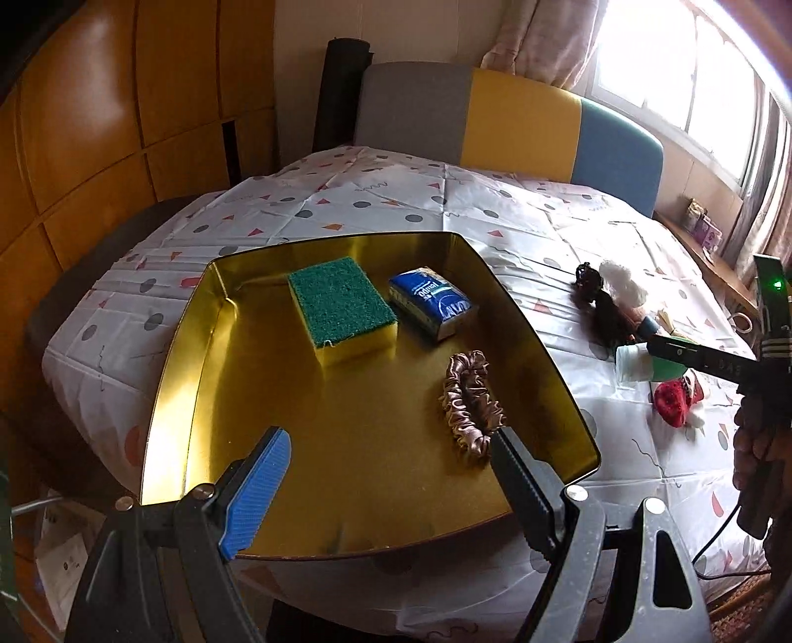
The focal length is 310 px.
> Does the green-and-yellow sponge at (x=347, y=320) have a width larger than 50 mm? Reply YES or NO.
YES
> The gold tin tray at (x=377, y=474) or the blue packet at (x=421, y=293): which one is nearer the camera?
the gold tin tray
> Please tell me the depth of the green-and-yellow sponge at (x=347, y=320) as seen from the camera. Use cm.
24.1 cm
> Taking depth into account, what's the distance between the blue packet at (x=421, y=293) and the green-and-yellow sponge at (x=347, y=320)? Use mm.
73 mm
